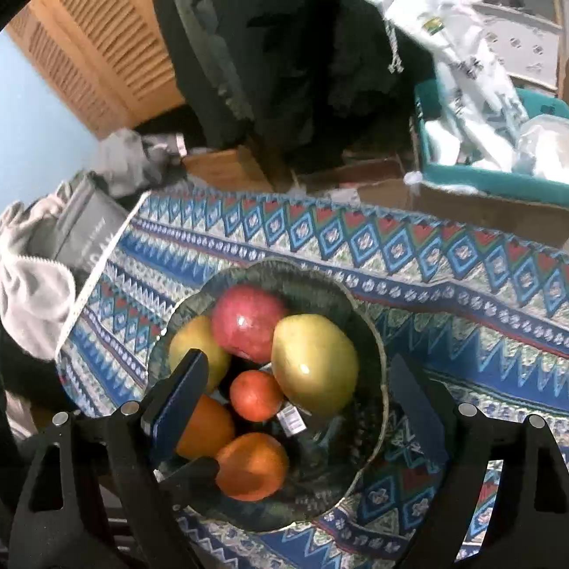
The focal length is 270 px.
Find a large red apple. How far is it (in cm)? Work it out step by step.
Location: (247, 313)
Opposite edges: (234, 354), (259, 288)
Size in the image = sqrt((259 - 234)^2 + (354 - 288)^2) = 71 px
Actual size: about 6.1 cm
Depth = focal length * actual size / size in the image = 270 * 6.1 / 71 = 23.2 cm
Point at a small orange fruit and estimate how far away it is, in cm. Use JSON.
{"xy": [257, 398], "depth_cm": 19.8}
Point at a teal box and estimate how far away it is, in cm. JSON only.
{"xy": [500, 184], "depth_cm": 27.2}
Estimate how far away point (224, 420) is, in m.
0.209
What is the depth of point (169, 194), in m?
0.433
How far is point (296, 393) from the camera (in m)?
0.178
